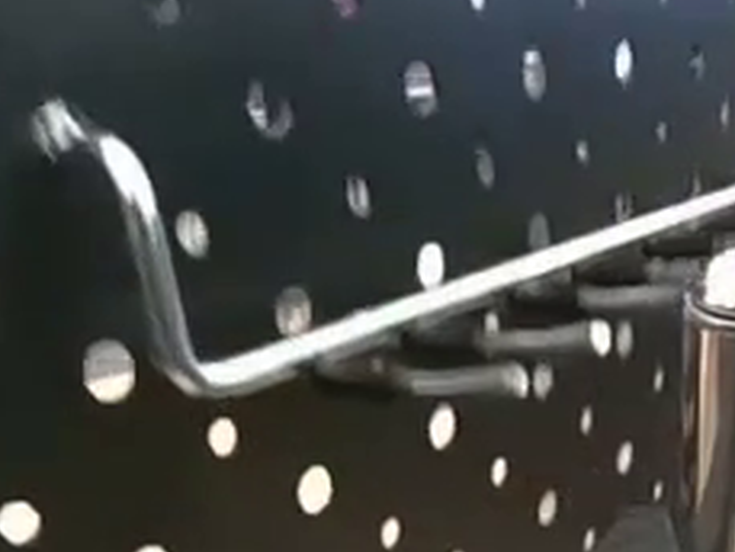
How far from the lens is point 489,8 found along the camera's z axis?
16.0cm

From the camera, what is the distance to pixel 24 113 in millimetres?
117

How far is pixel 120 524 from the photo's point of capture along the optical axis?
12.9cm

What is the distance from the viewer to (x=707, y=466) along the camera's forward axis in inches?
3.11

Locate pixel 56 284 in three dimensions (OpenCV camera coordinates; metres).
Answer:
(-0.031, 0.001, 0.121)

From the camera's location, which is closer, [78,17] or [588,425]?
[78,17]

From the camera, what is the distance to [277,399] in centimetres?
14.3

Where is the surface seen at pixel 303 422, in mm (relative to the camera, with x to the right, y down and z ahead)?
(-8, 20, 146)

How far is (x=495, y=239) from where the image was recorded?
0.167 metres

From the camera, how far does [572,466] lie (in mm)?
192

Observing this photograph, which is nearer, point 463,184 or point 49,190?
point 49,190

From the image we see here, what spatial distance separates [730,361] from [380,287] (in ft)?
0.266

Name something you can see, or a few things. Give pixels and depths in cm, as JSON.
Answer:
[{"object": "polished chrome tool shaft", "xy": [726, 534], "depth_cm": 8.0}]

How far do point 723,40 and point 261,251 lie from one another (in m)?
0.119

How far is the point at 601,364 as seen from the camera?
0.194 m

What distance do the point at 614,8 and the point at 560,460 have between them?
8.1 cm

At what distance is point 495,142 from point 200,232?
0.053 m

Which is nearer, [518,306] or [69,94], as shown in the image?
[69,94]
